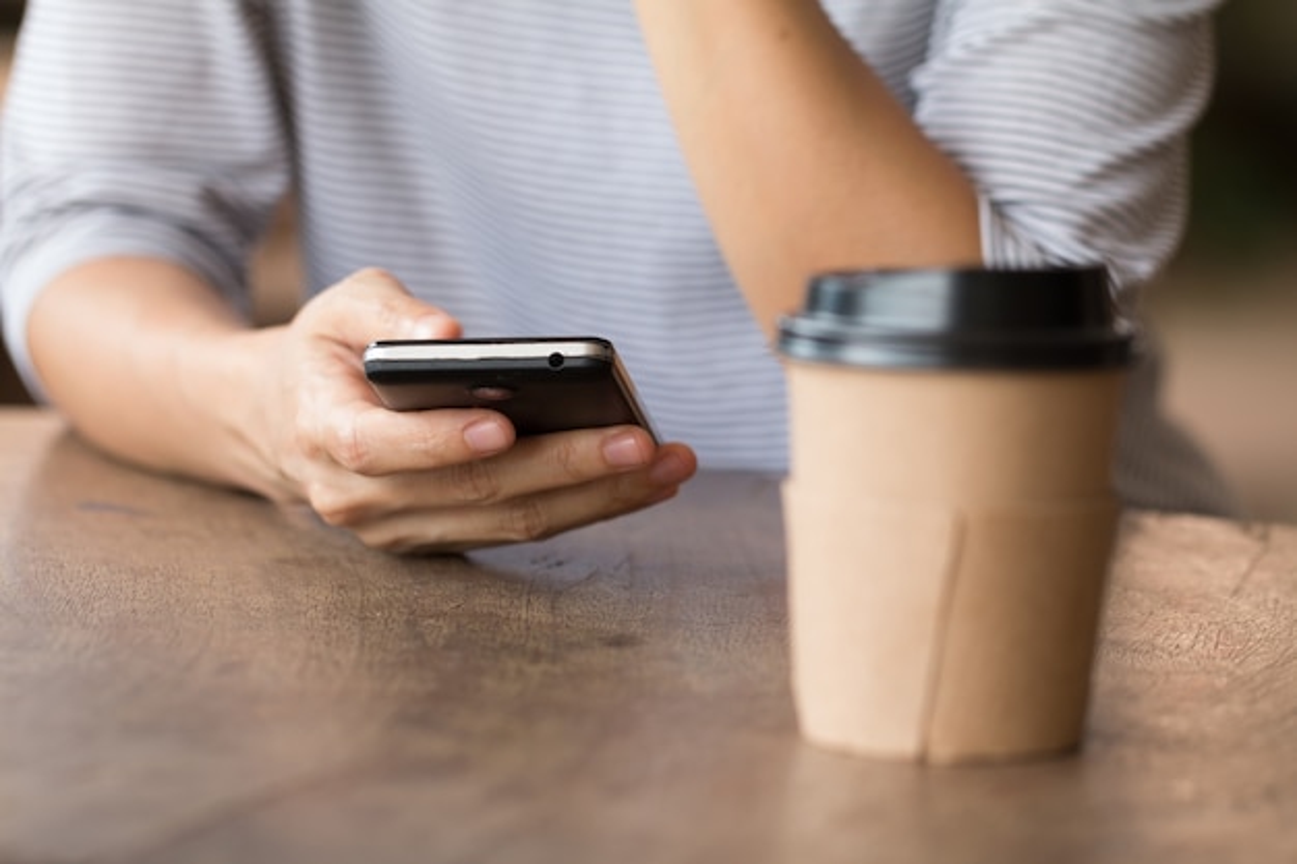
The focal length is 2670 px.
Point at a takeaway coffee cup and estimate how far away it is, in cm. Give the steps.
Location: (949, 508)
Opposite edges: (933, 761), (966, 272)
Apparent span = √((966 − 933)² + (761 − 272)²) = 490 px
Actual span ≈ 12.0 cm
Distance = focal length × actual span / apparent span = 2670 × 12.0 / 490 = 65.4 cm
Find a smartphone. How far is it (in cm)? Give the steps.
Location: (510, 380)
Opposite edges: (365, 365), (635, 392)
Apparent span = √((635 − 365)² + (392 − 365)²) = 271 px
Actual span ≈ 8.4 cm
Distance = focal length × actual span / apparent span = 2670 × 8.4 / 271 = 82.8 cm
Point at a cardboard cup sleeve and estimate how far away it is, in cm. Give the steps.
Location: (945, 622)
Opposite edges: (792, 622), (1094, 622)
Apparent span = 1094 − 792 = 302 px
Actual span ≈ 7.5 cm
Distance = focal length × actual span / apparent span = 2670 × 7.5 / 302 = 66.3 cm
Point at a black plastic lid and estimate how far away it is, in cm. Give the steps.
Location: (962, 322)
Opposite edges: (780, 322), (1128, 322)
Apparent span = 1128 − 780 = 348 px
Actual span ≈ 8.3 cm
Distance = focal length × actual span / apparent span = 2670 × 8.3 / 348 = 63.7 cm
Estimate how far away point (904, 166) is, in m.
1.027
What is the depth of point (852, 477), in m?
0.652
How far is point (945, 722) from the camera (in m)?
0.658
